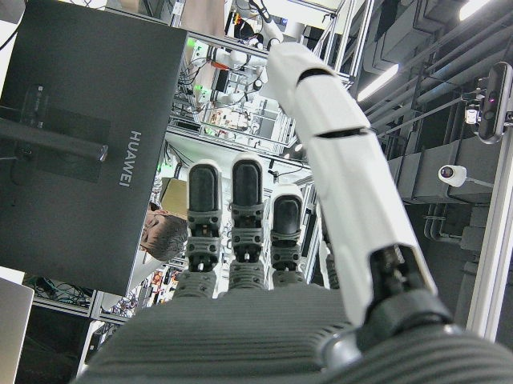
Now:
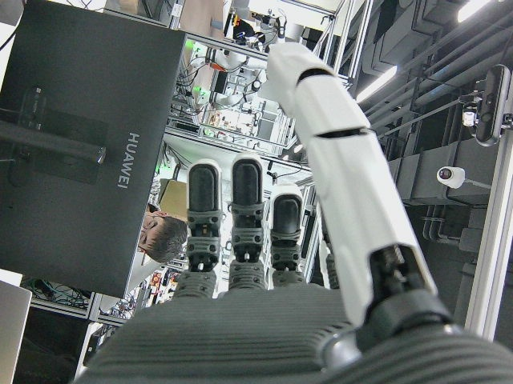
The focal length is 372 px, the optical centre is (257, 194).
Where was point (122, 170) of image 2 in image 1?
[124, 169]
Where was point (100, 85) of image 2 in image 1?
[102, 83]
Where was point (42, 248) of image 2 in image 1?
[44, 246]
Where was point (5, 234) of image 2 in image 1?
[7, 233]
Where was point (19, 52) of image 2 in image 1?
[20, 50]
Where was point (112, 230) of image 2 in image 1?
[114, 229]
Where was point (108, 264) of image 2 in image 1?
[110, 262]
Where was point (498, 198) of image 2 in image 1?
[501, 196]
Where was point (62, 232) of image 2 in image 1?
[64, 230]
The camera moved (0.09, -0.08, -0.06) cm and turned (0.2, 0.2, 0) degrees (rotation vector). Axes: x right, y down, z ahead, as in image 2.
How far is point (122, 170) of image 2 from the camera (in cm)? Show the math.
In image 1: (124, 169)
Lens distortion: small
With the camera's turn undone = (124, 169) rotated by (-0.2, -0.2, 0) degrees = (123, 170)
Disparity in x = 123 - 122 = 1 px, too small to triangulate
Depth ≈ 69.7 cm
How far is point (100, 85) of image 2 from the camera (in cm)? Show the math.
In image 1: (102, 83)
Lens distortion: small
With the camera's turn undone = (102, 83) rotated by (-0.2, -0.2, 0) degrees = (101, 84)
Disparity in x = 101 - 100 = 1 px, too small to triangulate
Depth ≈ 69.4 cm
